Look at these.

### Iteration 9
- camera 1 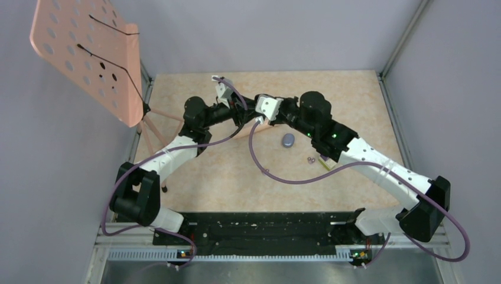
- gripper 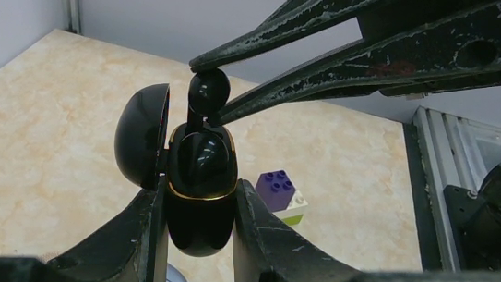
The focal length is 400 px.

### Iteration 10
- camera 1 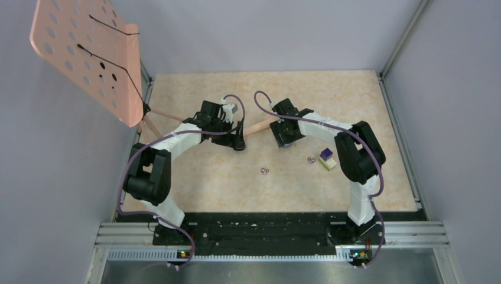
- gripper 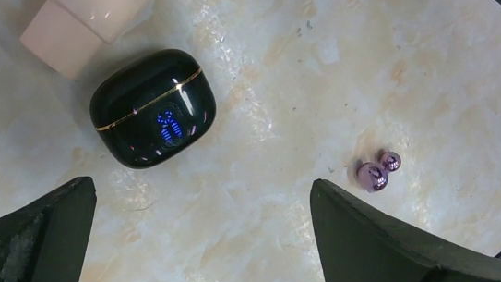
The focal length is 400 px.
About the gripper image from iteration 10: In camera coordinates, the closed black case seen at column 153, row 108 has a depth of 17 cm.
